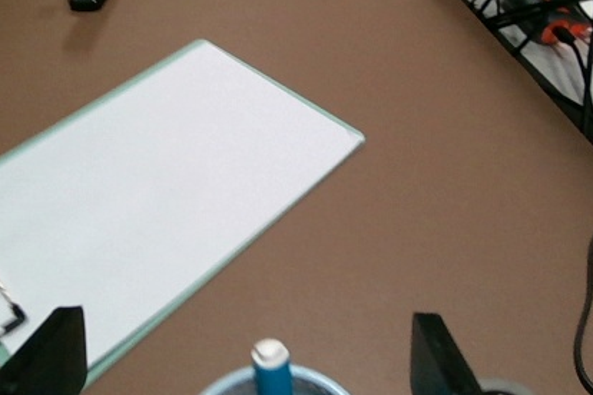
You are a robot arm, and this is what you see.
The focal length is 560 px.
What advance is still needed to bring the fingertips level with the notepad? Reply in plain English.
=> Depth-wise, along the approach, the notepad lies in front of the fingers by 0.266 m.
Left or right of the gripper: the notepad? Reply in plain English.
=> Relative to my fingers, the notepad is on my left.
In a straight line, how far is the blue marker from the fingertips? Reply in plain English.
=> Straight-line range from the fingertips to the blue marker: 0.070 m.
